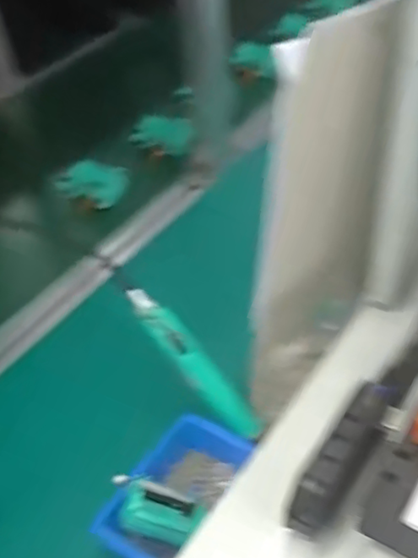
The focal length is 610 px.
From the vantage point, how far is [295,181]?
515 mm

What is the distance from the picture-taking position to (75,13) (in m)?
1.320

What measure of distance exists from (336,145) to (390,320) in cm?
16.5

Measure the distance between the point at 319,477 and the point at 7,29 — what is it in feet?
3.526

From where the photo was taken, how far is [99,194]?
983mm

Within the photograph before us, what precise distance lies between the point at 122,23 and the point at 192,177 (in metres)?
0.571

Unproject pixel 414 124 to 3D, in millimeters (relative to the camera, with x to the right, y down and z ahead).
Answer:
(152, -107, 468)

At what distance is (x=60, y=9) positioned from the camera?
1290 millimetres

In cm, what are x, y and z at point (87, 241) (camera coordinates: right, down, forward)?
(-20.3, -5.2, 109.8)

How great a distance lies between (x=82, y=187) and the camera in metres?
0.970

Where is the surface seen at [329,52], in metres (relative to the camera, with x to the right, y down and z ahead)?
(0.084, -0.146, 0.447)

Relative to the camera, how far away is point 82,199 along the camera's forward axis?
0.967 meters

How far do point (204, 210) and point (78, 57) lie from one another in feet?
1.958

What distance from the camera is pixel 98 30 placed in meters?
1.372

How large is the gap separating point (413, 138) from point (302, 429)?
9.35 inches

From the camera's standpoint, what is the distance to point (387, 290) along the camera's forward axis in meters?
0.560

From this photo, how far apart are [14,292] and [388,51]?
0.711m

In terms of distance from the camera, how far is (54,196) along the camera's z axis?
1079 mm
